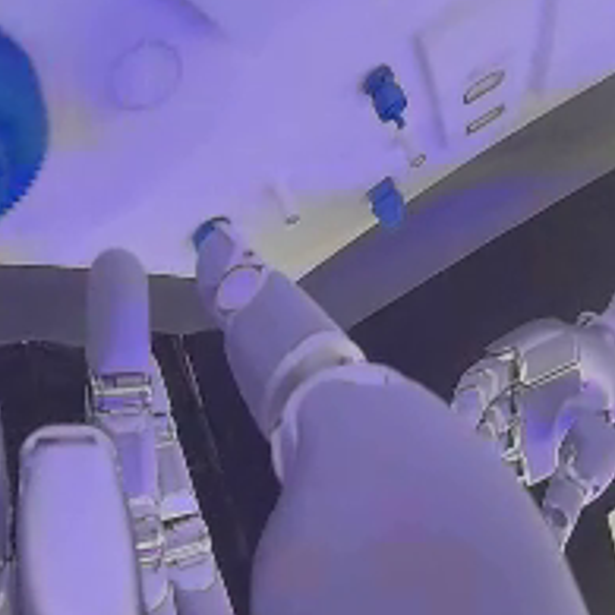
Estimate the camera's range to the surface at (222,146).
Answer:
approx. 18.4 cm
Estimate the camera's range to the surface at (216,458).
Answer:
approx. 102.8 cm
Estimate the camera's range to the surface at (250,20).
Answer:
approx. 13.1 cm
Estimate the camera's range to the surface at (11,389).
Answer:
approx. 65.8 cm
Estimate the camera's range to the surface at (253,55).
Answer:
approx. 14.7 cm
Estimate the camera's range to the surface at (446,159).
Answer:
approx. 31.6 cm
